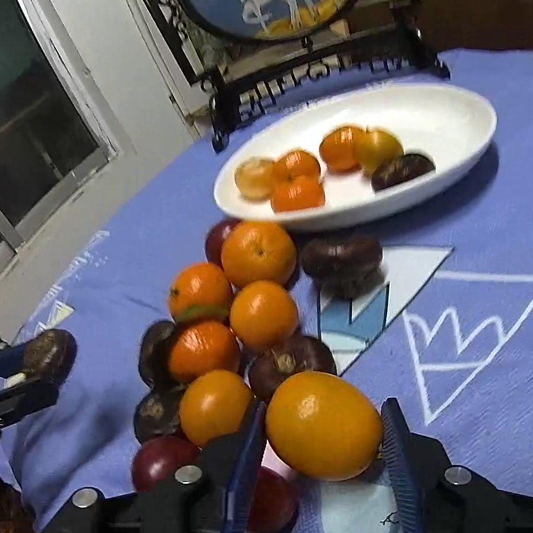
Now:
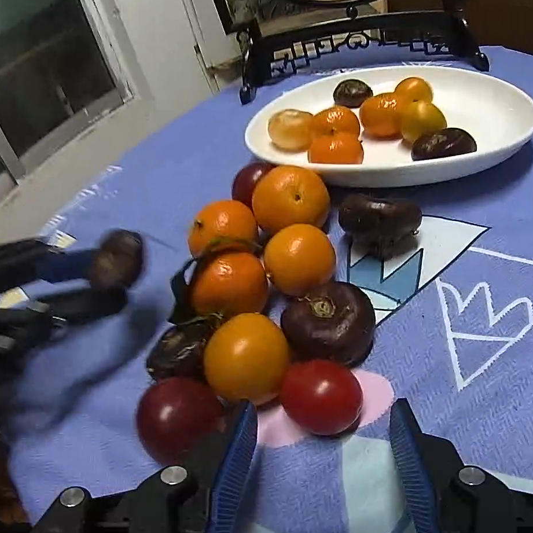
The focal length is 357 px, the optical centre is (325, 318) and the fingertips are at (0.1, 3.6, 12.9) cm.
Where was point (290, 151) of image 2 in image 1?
[258, 200]
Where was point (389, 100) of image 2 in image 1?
[345, 133]
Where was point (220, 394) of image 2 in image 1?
[200, 446]
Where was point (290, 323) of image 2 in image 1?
[255, 379]
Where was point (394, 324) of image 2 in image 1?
[364, 365]
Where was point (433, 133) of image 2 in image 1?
[391, 161]
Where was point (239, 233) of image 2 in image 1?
[212, 294]
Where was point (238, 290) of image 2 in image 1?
[206, 360]
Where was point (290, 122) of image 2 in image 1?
[253, 172]
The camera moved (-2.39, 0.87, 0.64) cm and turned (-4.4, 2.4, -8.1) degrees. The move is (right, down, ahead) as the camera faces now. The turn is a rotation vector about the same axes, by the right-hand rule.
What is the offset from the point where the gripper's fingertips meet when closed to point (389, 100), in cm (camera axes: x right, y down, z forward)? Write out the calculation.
In image 1: (345, 133)
Lens distortion: too large to triangulate
Depth by eye ≈ 25.1 cm
Right of the camera ≈ 5.3 cm
Down from the camera ≈ -17.9 cm
From the fingertips = (right, down, depth) − fingertips = (5.3, -17.9, 25.1) − (0.1, 3.6, 12.9) = (5.2, -21.5, 12.2) cm
Between the fingers? no
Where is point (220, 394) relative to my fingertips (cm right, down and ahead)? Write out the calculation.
In image 1: (200, 446)
Lens distortion: too large to triangulate
Depth by eye ≈ 14.1 cm
Right of the camera ≈ -4.3 cm
Down from the camera ≈ 3.2 cm
From the fingertips = (right, down, depth) − fingertips = (-4.3, 3.2, 14.1) − (0.1, 3.6, 12.9) = (-4.4, -0.4, 1.2) cm
Between the fingers? maybe
